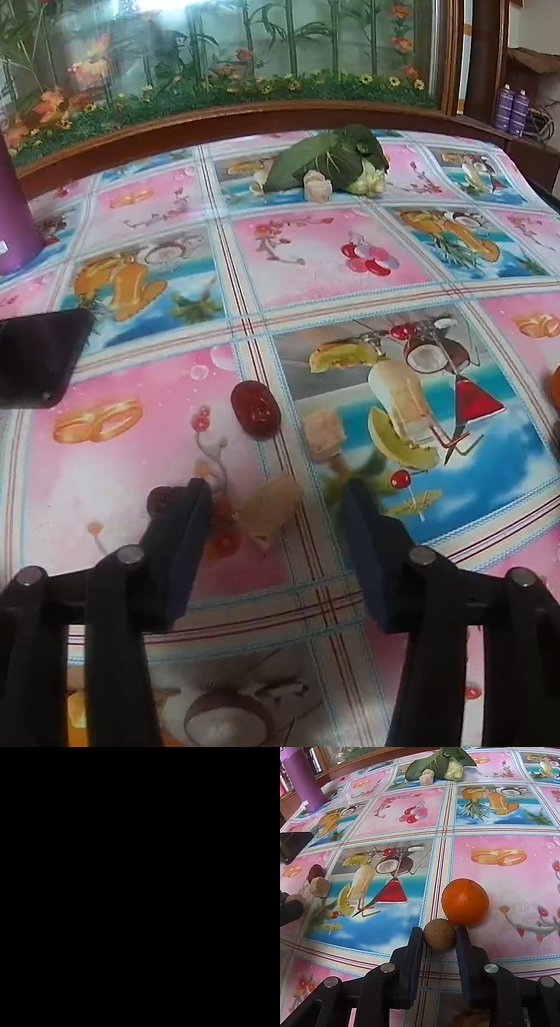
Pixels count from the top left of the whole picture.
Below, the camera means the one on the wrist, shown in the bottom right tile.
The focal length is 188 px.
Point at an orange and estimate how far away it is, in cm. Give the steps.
Location: (465, 901)
Endpoints: (441, 898), (488, 905)
Span in the image = sqrt((488 - 441)^2 + (905 - 898)^2) = 48 px
Physical span: about 3.2 cm
Distance = focal length * physical span / span in the image = 188 * 3.2 / 48 = 12.5 cm
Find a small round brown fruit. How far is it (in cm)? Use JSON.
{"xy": [440, 934], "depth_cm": 11.4}
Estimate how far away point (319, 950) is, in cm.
13.9
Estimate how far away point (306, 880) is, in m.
0.205
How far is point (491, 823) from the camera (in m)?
0.203
